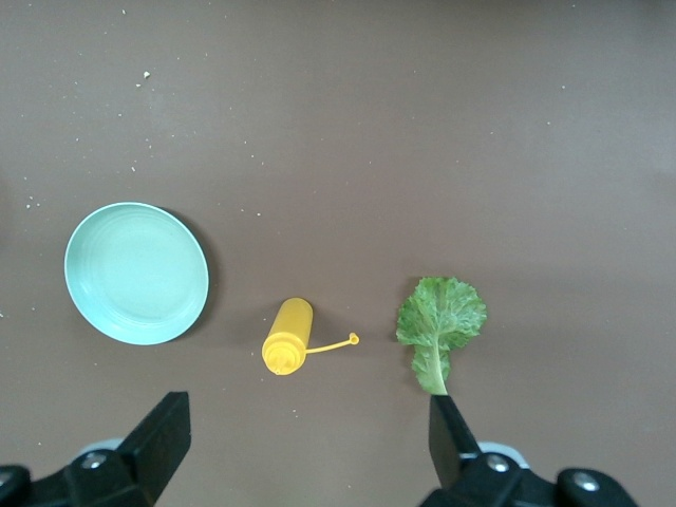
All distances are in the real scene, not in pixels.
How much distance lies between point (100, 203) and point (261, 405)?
36.6 cm

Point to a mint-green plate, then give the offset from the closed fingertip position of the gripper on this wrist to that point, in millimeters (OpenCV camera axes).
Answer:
(136,273), offset (-275, -35, 406)

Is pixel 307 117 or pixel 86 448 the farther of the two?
pixel 86 448

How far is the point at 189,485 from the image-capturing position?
636 mm

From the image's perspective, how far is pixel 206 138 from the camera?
1.763 feet

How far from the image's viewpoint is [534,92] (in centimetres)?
51.3

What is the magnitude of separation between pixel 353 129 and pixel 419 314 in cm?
26.4

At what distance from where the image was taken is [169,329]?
0.570 meters

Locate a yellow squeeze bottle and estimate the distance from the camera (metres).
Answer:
[287,337], 0.435 metres

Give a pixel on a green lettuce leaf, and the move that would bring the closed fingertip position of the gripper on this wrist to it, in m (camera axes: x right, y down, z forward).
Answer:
[440,320], offset (0.148, 0.029, 0.393)

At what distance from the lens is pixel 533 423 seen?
0.595m

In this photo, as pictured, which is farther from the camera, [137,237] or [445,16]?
[137,237]

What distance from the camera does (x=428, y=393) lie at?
593 mm

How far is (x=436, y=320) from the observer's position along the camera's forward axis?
558 millimetres

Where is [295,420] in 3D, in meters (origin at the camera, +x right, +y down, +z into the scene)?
(-0.068, 0.247, 0.608)

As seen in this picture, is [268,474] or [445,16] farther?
[268,474]

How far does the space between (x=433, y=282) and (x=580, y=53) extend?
34.0 centimetres

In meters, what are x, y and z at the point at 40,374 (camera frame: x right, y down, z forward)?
(-0.452, 0.180, 0.610)

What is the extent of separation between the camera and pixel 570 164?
52.7 centimetres

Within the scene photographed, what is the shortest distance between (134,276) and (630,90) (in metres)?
0.697
